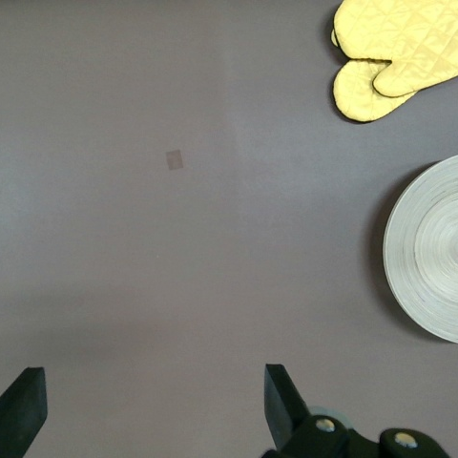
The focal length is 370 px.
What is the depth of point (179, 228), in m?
0.60
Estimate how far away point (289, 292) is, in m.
0.60
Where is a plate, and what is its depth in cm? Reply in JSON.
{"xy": [432, 242], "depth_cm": 57.7}
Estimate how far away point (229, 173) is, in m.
0.59
